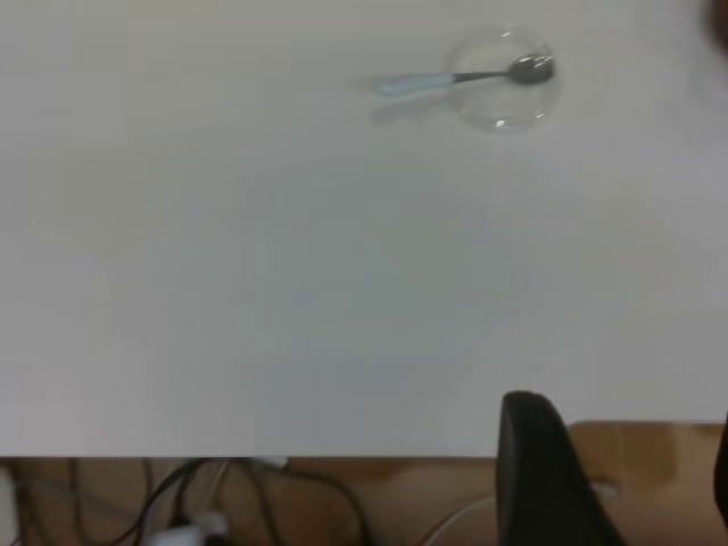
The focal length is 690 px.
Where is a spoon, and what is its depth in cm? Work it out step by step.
Pixel: (531, 68)
Opposite edges: (382, 82), (554, 67)
Apparent size = √((554 - 382)² + (82 - 67)²) = 173 px
Actual size ≈ 13.2 cm
Depth = focal length × actual size / apparent size = 690 × 13.2 / 173 = 52.6 cm
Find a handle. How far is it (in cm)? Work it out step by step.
Pixel: (395, 85)
Opposite edges: (378, 88), (452, 76)
Apparent size = √((452 - 378)² + (88 - 76)²) = 75 px
Actual size ≈ 5.8 cm
Depth = focal length × actual size / apparent size = 690 × 5.8 / 75 = 53.4 cm
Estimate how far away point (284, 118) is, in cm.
53.4
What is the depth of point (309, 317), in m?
0.495
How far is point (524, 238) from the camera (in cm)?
50.8
